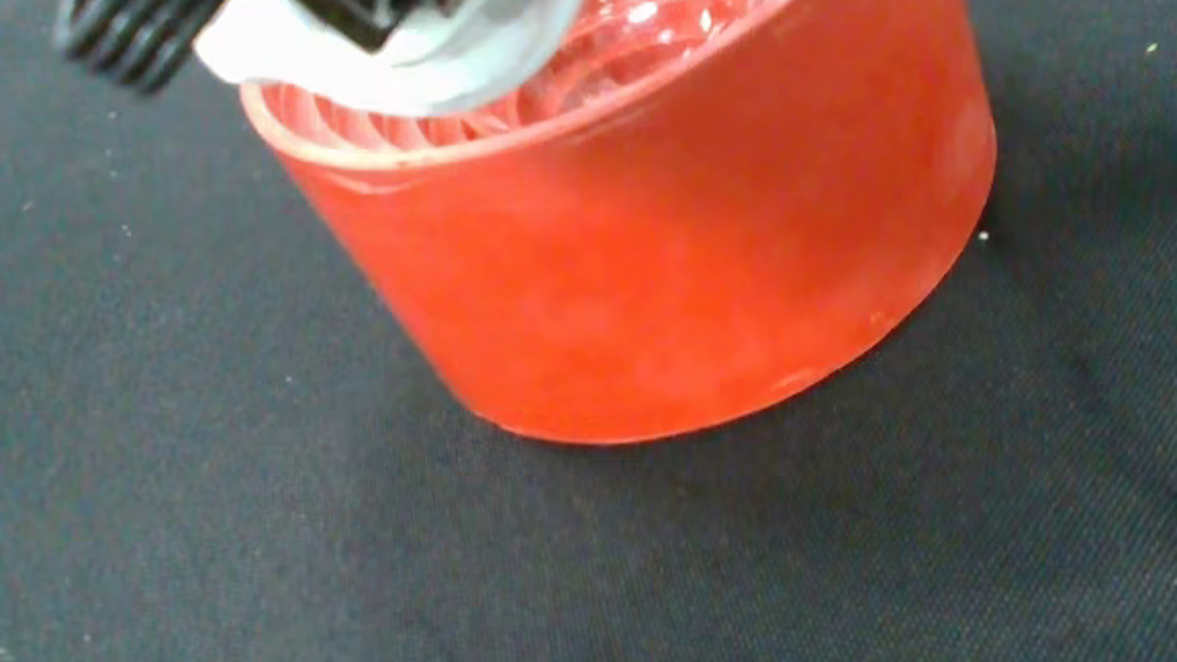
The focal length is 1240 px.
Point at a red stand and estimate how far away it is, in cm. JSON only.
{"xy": [654, 235], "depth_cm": 14.0}
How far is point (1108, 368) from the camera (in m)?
0.149
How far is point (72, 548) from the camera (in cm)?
19.7
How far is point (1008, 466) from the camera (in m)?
0.145
